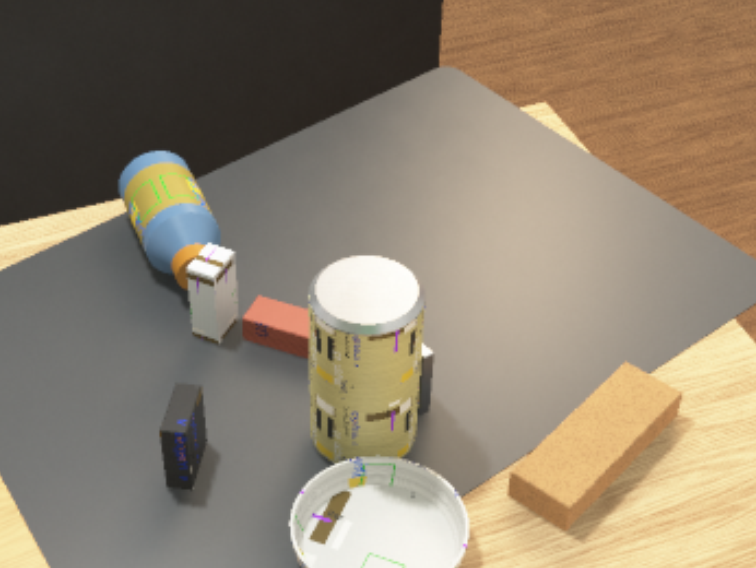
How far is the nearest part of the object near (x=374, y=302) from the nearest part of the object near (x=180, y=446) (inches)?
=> 2.5
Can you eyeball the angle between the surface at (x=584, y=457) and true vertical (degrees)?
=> 90
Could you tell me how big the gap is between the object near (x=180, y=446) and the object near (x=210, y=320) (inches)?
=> 3.4
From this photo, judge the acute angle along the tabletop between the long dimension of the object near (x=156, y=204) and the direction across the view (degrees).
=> 68
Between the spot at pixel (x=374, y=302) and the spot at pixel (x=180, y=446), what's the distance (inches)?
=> 5.6
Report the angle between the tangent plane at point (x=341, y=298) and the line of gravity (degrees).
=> 90
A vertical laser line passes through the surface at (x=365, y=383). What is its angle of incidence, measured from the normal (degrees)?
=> 90
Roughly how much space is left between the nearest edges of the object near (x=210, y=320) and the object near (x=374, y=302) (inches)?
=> 3.6
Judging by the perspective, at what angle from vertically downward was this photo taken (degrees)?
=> 49
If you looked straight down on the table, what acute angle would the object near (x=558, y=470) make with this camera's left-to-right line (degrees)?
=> 50
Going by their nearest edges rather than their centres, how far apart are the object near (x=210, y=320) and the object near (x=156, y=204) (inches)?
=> 0.4
